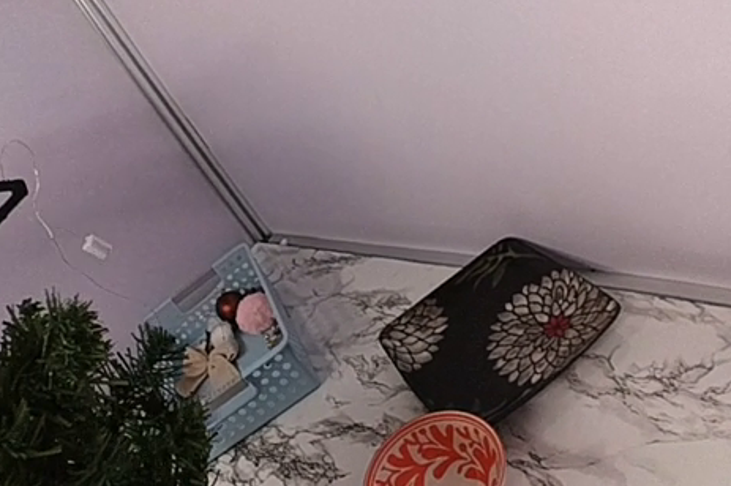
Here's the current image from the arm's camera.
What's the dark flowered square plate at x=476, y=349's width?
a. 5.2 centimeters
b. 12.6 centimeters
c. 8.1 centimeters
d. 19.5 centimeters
d
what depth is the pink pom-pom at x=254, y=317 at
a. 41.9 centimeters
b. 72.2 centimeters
b
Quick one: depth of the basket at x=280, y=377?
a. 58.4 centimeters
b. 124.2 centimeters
a
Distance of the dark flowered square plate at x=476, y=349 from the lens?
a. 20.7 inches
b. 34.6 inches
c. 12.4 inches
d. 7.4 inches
a
